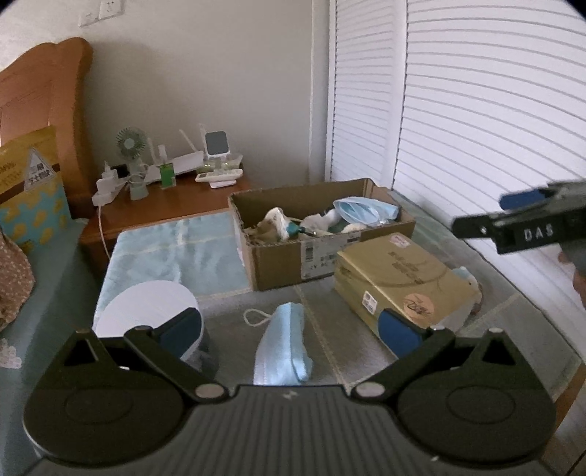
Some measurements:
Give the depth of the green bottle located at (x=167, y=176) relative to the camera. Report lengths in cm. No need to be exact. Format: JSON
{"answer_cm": 72}

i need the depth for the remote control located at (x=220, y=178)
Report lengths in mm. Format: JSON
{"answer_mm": 738}

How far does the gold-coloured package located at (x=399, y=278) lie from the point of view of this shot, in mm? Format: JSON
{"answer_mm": 246}

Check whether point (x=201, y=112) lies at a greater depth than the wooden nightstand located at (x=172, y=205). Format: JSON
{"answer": true}

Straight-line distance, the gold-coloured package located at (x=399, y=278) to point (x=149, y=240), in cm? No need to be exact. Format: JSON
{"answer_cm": 38}

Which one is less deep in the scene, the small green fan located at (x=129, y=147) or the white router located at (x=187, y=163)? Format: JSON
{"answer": "small green fan"}

